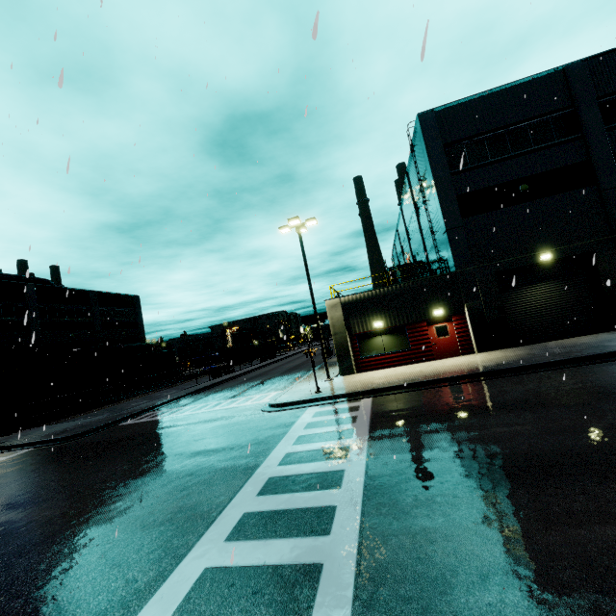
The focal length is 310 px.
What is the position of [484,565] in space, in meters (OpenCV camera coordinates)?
(2.15, 3.14, 3.75)

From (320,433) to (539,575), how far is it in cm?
689

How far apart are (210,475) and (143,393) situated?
109ft

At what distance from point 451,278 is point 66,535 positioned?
1924 cm

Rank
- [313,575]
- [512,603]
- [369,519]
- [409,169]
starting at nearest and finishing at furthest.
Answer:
1. [512,603]
2. [313,575]
3. [369,519]
4. [409,169]

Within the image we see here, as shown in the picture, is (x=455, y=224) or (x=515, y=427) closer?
(x=515, y=427)

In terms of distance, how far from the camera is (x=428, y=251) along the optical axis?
25.6 metres

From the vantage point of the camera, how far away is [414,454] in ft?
23.3

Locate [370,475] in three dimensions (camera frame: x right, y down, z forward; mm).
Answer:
(1316, 3559, 6527)

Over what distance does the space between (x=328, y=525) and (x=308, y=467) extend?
2.47 metres

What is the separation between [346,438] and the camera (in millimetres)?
9031

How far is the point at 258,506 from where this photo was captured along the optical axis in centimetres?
619

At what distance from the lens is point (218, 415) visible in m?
16.3

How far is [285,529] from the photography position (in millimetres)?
5254

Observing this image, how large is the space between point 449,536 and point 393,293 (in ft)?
51.3

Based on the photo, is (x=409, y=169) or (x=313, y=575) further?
(x=409, y=169)

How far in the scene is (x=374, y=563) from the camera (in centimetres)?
412

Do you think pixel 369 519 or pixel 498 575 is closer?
pixel 498 575

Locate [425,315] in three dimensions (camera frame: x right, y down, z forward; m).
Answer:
(7.11, 0.44, 18.58)

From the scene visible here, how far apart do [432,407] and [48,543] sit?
10.4 metres

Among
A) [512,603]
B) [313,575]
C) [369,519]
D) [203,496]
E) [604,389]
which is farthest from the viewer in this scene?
[604,389]

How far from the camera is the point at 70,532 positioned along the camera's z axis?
263 inches

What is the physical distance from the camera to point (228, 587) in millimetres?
4219
